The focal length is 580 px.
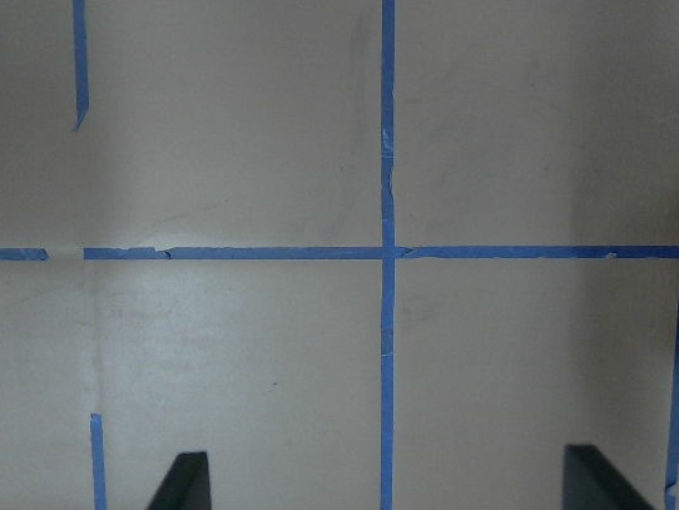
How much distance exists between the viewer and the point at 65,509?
1.644 ft

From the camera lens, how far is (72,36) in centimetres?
45.4

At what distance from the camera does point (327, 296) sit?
470 mm

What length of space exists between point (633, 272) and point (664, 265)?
2.5cm

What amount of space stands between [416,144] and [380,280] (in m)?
0.110

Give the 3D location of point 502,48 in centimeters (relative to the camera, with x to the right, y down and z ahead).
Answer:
(12.4, -15.7, 44.2)

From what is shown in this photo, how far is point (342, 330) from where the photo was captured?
473 mm

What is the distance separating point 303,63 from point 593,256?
0.892 feet

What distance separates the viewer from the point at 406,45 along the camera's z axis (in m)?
0.445

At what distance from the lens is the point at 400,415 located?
0.480 meters

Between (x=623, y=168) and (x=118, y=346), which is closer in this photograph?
(x=623, y=168)

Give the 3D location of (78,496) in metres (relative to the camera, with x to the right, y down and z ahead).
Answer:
(-0.224, 0.207, 0.499)

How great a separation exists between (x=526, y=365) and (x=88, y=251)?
0.367 metres

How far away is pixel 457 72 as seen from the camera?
17.54 inches

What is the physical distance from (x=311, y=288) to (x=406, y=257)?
80 millimetres

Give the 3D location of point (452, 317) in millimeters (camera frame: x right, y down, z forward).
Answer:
(91, 50, 469)

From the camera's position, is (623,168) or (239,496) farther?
(239,496)

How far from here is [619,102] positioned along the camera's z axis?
0.444 meters

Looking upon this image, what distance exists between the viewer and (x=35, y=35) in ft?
1.492

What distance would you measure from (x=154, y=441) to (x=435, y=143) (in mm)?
337

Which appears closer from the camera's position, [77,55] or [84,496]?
[77,55]
